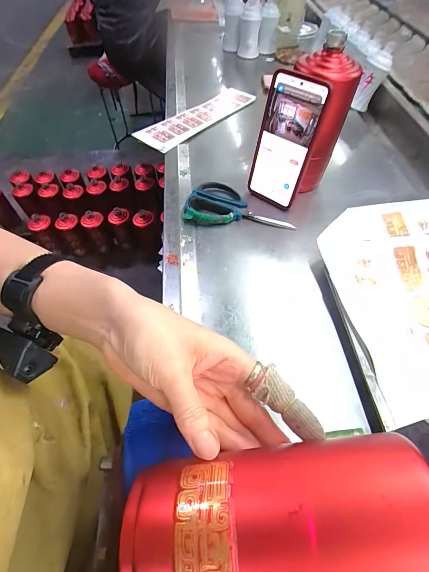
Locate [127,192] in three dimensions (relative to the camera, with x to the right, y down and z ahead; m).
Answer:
(-0.335, -0.359, 1.172)

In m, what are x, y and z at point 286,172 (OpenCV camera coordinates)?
(0.105, -0.165, 0.441)

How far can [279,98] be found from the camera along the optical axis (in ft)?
1.31

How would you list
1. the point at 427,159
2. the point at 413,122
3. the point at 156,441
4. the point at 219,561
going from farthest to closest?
the point at 413,122
the point at 427,159
the point at 156,441
the point at 219,561

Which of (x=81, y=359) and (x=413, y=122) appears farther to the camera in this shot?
(x=413, y=122)

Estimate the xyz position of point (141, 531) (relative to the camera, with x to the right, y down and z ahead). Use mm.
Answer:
(-41, 139, 172)

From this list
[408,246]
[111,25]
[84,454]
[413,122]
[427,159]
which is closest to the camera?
[84,454]

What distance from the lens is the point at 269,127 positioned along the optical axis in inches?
16.87

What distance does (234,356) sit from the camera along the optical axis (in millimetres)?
221

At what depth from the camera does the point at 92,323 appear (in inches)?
9.00

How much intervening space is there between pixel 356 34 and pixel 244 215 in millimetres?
645

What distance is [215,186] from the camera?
19.35 inches

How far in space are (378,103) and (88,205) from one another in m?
0.98

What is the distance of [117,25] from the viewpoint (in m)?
1.15

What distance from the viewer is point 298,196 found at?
501 mm

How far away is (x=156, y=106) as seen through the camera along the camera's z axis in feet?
4.94

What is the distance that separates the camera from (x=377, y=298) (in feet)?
1.21

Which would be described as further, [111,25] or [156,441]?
[111,25]

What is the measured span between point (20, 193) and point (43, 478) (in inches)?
49.51

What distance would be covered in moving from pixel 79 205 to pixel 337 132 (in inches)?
39.95

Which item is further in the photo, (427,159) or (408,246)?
(427,159)

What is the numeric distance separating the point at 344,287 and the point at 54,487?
360 millimetres

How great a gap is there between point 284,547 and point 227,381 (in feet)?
0.32
